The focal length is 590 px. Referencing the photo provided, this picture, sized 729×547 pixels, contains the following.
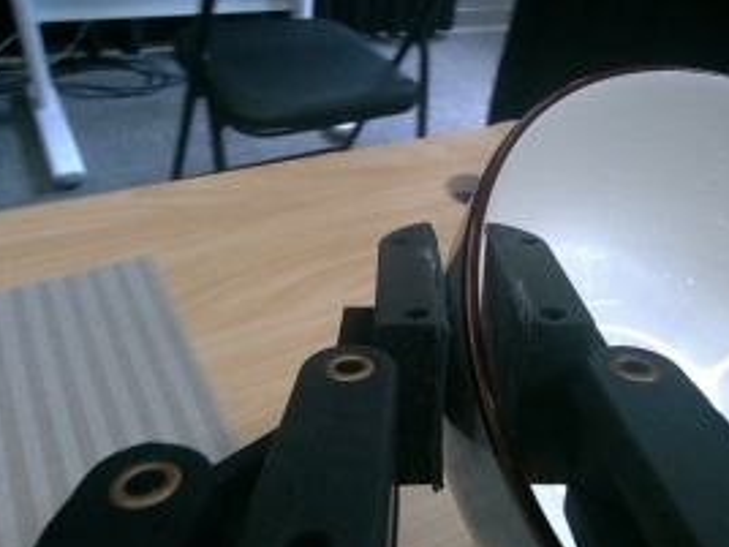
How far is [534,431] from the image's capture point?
74 millimetres

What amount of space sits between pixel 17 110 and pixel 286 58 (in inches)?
39.93

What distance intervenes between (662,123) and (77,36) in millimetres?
1997

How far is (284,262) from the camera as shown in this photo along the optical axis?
0.366 m

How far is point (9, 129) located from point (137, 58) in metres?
0.501

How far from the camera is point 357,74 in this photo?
1.037m

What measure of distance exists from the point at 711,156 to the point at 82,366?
279 mm

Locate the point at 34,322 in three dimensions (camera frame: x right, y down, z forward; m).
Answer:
(-0.167, 0.025, 0.310)

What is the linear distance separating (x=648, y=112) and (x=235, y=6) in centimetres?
179.5

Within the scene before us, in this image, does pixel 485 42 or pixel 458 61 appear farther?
pixel 485 42

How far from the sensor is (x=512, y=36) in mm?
1415

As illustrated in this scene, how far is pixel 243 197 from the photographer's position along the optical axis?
41.2cm

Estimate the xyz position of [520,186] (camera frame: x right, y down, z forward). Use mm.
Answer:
(35, -19, 128)

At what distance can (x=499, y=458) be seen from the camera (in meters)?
0.071

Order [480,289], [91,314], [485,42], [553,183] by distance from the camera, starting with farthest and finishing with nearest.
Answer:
[485,42] → [91,314] → [553,183] → [480,289]

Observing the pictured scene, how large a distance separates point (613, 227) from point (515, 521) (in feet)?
0.346

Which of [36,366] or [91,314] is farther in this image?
[91,314]

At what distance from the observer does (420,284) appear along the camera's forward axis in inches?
3.36

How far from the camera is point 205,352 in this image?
1.012 feet

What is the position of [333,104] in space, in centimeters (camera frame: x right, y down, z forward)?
(-4.9, -27.3, 95.4)

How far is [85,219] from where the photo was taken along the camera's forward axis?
0.376m

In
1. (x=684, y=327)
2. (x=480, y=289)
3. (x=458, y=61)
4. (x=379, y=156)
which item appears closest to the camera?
(x=480, y=289)

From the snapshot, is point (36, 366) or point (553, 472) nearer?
point (553, 472)
